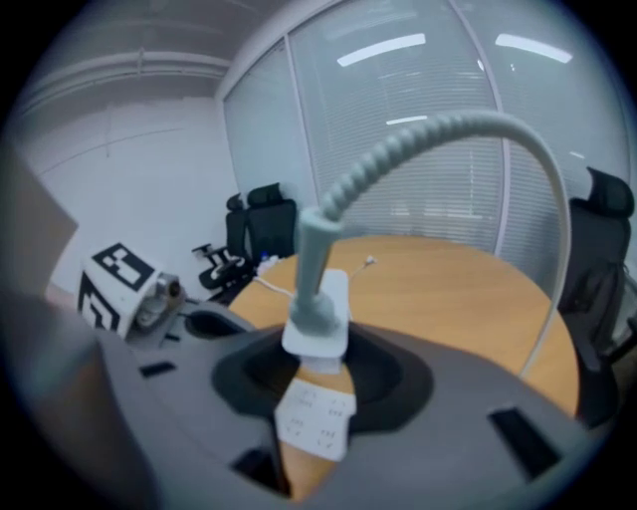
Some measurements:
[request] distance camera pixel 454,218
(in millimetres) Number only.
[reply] 588
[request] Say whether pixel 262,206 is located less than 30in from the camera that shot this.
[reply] no
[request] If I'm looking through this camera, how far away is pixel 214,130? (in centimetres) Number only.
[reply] 130.4
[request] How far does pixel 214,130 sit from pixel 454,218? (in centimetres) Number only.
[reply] 247.2
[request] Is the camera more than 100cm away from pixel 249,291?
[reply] no
